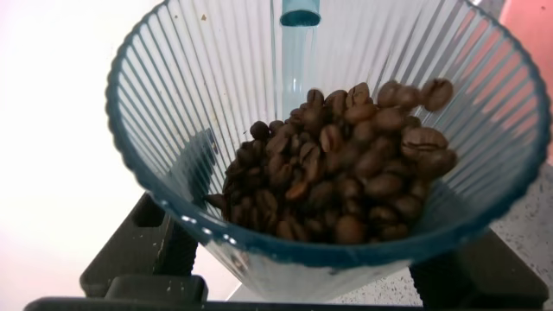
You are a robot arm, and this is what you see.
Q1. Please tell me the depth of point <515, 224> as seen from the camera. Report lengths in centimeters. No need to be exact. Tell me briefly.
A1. The camera is 19 cm from point <515, 224>.

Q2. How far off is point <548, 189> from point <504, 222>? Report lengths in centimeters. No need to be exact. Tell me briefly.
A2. Roughly 3 cm in a straight line.

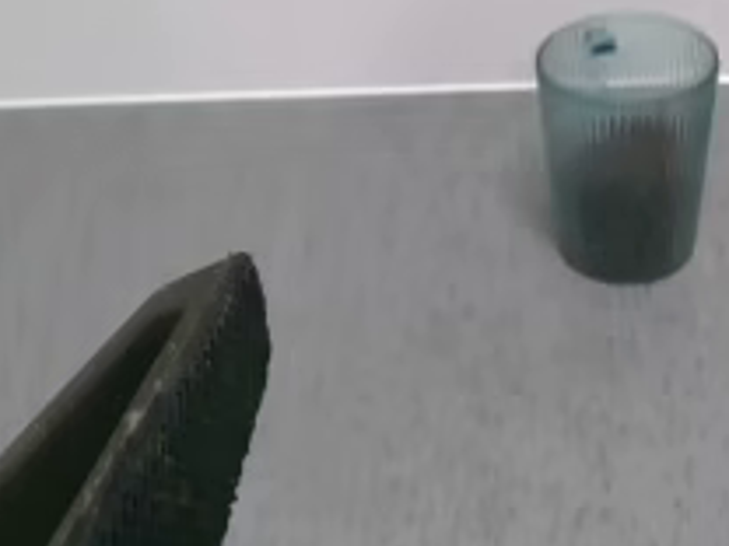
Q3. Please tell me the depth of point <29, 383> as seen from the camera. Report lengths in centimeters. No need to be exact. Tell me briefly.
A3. The camera is 57 cm from point <29, 383>.

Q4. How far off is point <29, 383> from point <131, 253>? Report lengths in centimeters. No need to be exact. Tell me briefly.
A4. Roughly 10 cm in a straight line.

